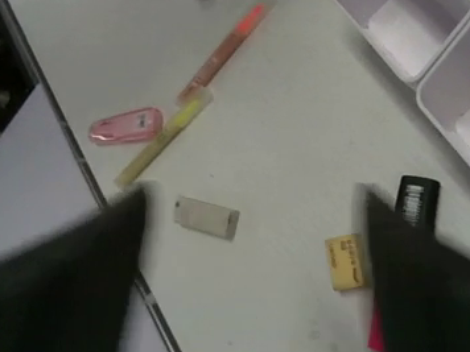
How much reach is still needed along the approach axis to get level with the tan eraser at pixel (346, 261)? Tell me briefly. Answer: The tan eraser at pixel (346, 261): 6.3 cm.
By how much, and which way, is the black-pink marker at pixel (412, 203) off to the side of the gripper? Tell me briefly. Answer: Roughly 8.7 cm right.
From the fingertips, how far forward (along the gripper axis) is the black-pink marker at pixel (412, 203)? Tell me briefly. Answer: The black-pink marker at pixel (412, 203) is 8.4 cm ahead.
